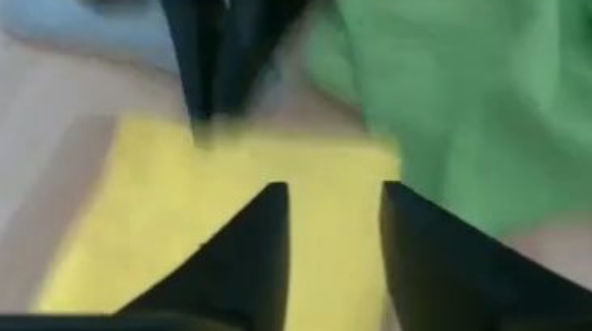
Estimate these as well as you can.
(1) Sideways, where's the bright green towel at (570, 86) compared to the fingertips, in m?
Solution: 0.126 m to the right
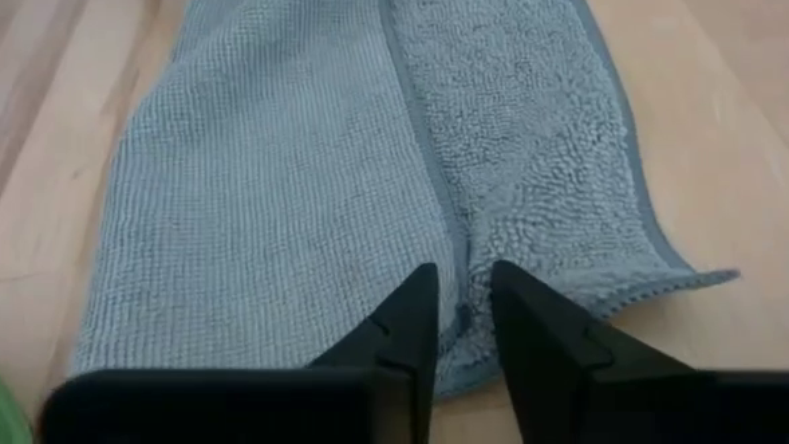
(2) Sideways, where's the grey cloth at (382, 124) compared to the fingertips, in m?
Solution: 0.024 m to the left
